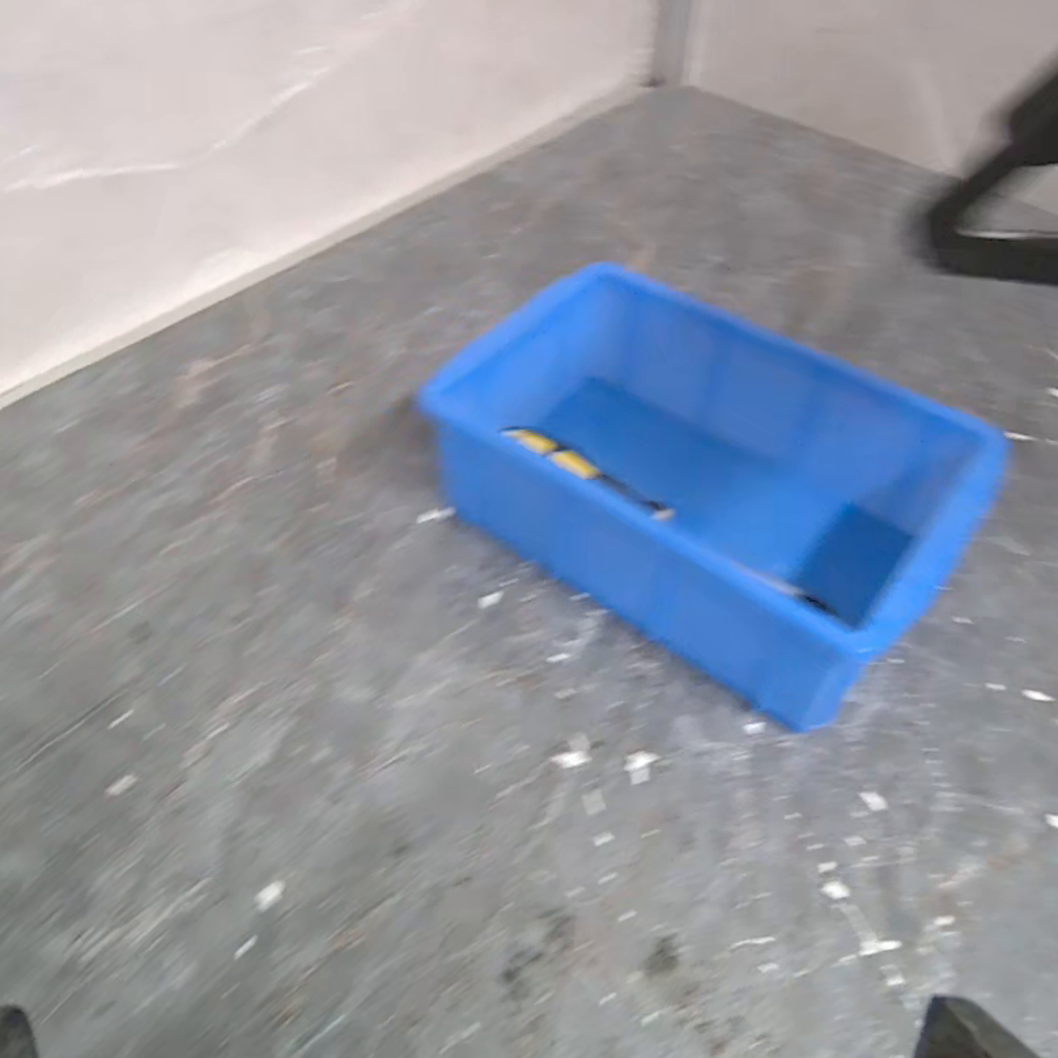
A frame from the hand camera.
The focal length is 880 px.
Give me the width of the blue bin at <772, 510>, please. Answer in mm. Roughly 139 mm
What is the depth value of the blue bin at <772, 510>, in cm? Roughly 40.0 cm
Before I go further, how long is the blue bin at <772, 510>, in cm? Roughly 21.1 cm
